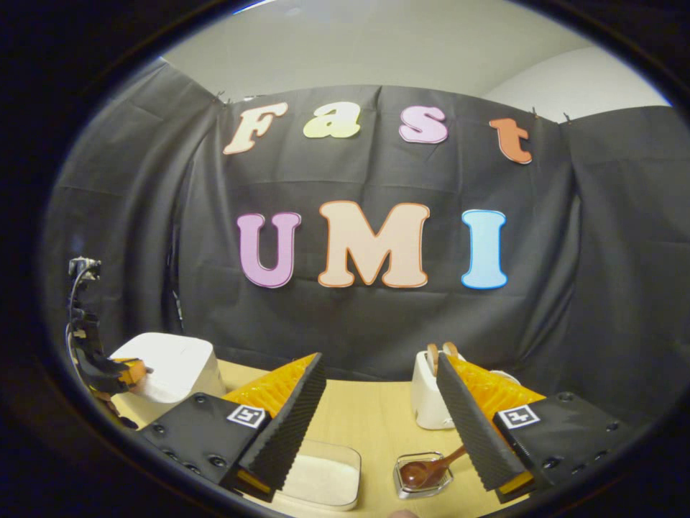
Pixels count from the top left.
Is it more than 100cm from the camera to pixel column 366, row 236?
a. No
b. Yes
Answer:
a
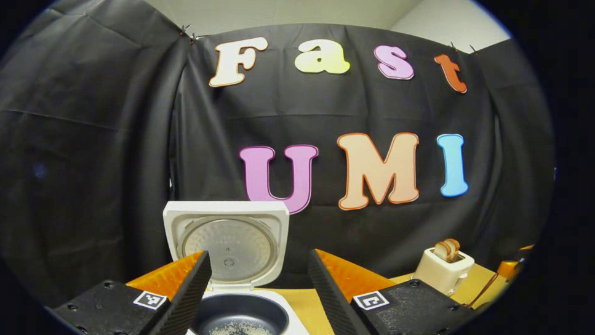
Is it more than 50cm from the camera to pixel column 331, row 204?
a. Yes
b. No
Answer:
a
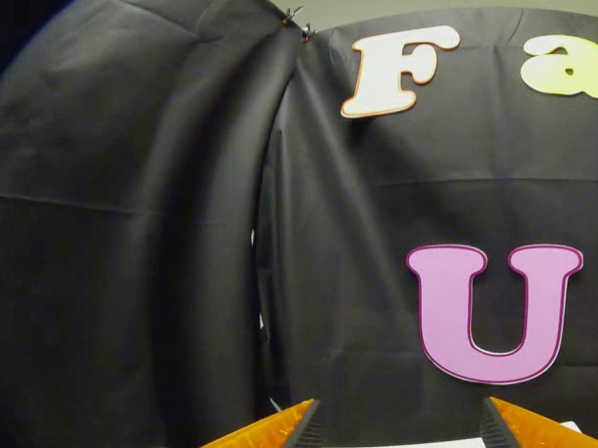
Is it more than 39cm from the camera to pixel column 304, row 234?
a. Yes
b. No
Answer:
a
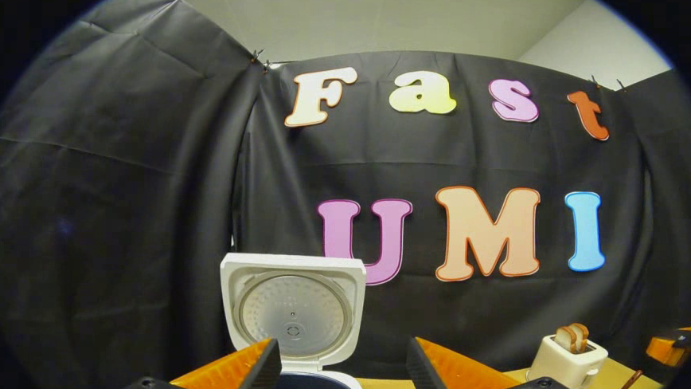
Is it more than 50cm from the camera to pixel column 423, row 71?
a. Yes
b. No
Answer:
a
